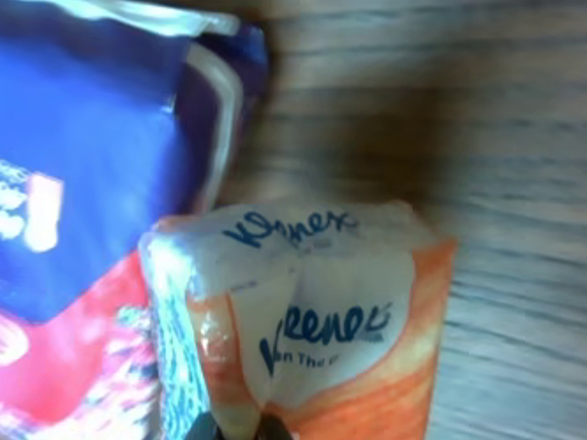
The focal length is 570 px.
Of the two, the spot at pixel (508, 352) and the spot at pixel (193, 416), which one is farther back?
the spot at pixel (508, 352)
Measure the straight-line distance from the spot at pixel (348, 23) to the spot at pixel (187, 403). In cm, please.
8.8 centimeters
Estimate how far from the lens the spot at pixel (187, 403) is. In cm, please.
8.9 centimeters
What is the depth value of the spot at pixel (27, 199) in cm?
10.4 centimeters
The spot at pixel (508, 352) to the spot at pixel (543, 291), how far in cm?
2.1 centimeters
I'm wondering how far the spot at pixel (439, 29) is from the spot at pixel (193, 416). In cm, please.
9.3 centimeters
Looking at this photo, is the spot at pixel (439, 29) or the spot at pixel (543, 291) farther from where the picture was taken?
the spot at pixel (543, 291)
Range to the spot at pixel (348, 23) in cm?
13.0 centimeters
